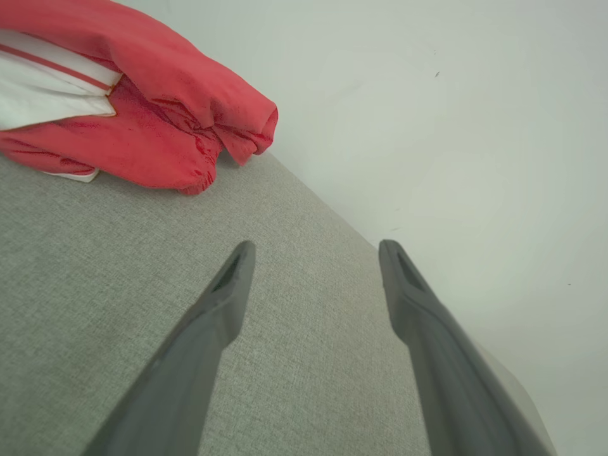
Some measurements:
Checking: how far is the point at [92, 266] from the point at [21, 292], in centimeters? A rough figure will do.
3

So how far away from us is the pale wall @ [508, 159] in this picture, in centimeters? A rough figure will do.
56

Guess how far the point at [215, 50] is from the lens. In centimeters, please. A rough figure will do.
55

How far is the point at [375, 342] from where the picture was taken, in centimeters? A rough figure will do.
31

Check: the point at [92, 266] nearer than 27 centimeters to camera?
Yep.

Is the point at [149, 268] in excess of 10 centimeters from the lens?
Yep.

